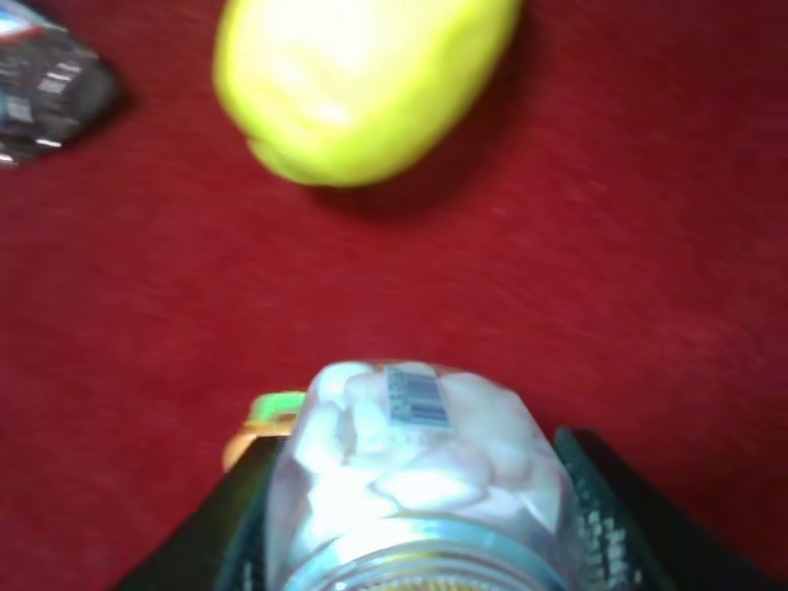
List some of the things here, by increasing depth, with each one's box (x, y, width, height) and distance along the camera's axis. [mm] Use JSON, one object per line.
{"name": "yellow lemon", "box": [214, 0, 308, 186], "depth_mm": 163}
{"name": "dark snack wrapper", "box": [0, 0, 119, 166], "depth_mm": 199}
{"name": "orange and green toy", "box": [223, 390, 84, 80], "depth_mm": 216}

